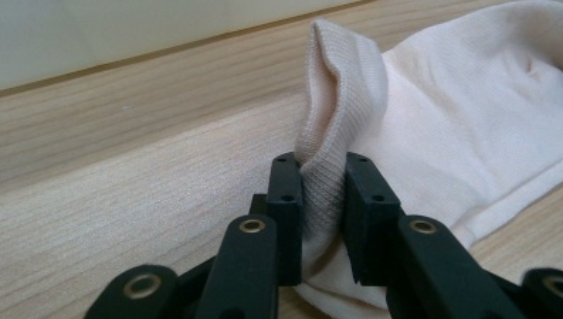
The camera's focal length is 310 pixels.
So how far away from us is the surface at column 40, row 244 in this picture?
[A] 0.14 m [B] 0.10 m
Answer: B
Roughly how far is the surface at column 532, row 82 from the surface at column 40, row 244 in the actual scene?
[A] 0.21 m [B] 0.11 m
Answer: A
What's the depth to the surface at column 257, row 186?
[A] 0.05 m [B] 0.03 m [C] 0.07 m [D] 0.11 m
Answer: D
